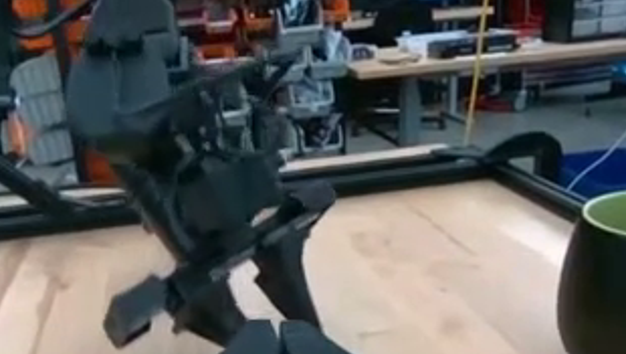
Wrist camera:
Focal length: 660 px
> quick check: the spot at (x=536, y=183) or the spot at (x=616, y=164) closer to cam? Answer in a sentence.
Comparing how far the spot at (x=536, y=183) and the spot at (x=616, y=164) are from the camera, the nearer is the spot at (x=536, y=183).
